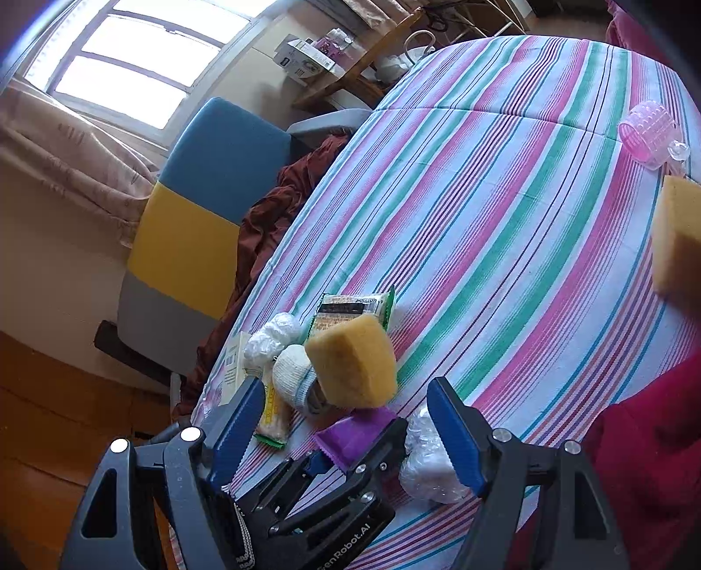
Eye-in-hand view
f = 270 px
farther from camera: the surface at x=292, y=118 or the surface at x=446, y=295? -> The surface at x=292, y=118.
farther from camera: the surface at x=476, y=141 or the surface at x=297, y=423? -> The surface at x=297, y=423.
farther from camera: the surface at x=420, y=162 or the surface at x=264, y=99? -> The surface at x=264, y=99.
